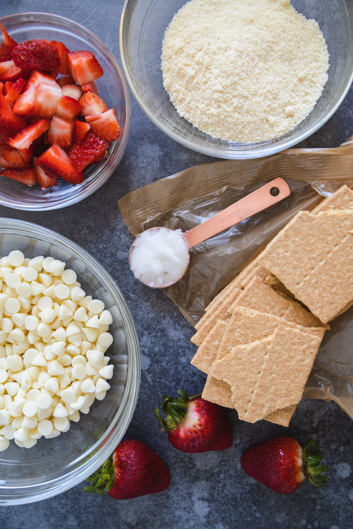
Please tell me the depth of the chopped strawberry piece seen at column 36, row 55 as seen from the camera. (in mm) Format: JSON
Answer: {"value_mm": 300}
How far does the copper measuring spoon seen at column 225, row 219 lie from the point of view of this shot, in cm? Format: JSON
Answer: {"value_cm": 33.8}
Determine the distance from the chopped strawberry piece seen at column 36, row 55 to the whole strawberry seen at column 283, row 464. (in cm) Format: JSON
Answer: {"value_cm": 32.6}
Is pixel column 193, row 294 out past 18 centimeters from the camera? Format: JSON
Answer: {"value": true}
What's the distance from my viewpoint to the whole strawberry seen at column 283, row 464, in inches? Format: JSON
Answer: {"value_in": 13.0}
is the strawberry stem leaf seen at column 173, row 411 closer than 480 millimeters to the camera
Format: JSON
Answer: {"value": true}
